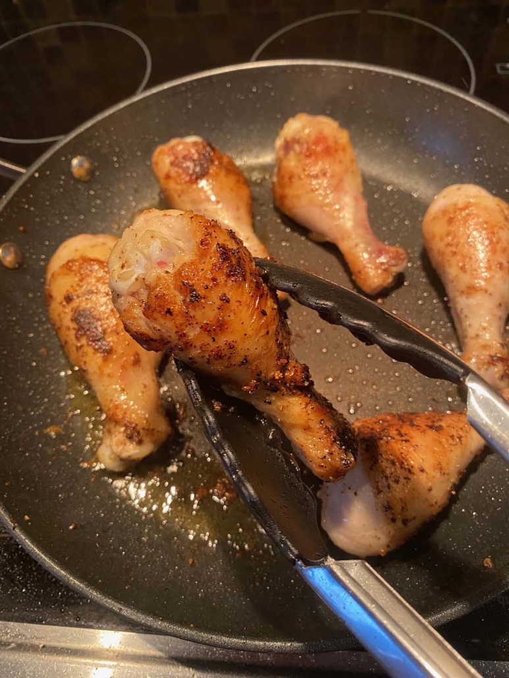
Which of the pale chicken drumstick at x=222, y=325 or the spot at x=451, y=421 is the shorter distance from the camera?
The pale chicken drumstick at x=222, y=325 is closest.
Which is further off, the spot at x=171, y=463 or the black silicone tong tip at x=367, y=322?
My answer is the spot at x=171, y=463.
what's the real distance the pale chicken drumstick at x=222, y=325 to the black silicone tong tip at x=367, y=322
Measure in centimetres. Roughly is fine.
Roughly 5 cm in a straight line.
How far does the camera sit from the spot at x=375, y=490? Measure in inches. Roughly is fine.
Maybe 12 in.
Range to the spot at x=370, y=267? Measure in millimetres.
The spot at x=370, y=267 sits about 360 mm away.
